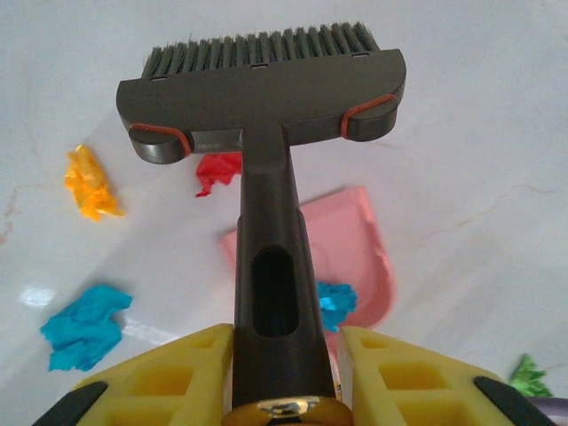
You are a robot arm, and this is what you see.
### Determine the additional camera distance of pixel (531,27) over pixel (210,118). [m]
0.228

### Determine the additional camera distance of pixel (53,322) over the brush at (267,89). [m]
0.122

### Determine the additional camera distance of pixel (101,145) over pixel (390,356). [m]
0.203

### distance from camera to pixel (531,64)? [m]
0.383

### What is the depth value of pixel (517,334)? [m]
0.441

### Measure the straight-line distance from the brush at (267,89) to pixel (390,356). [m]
0.121

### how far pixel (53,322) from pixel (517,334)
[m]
0.514

